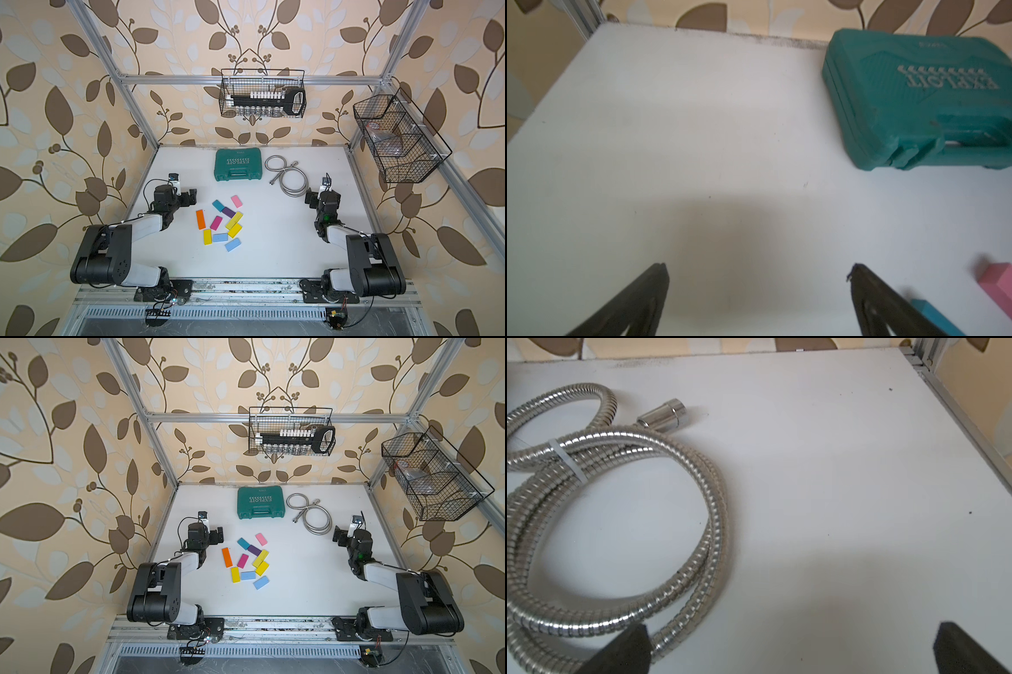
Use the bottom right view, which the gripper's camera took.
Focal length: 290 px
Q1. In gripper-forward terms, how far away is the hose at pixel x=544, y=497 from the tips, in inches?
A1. Looks like 4.9 inches.

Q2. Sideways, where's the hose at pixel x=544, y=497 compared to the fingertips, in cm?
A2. Roughly 18.0 centimetres to the left.

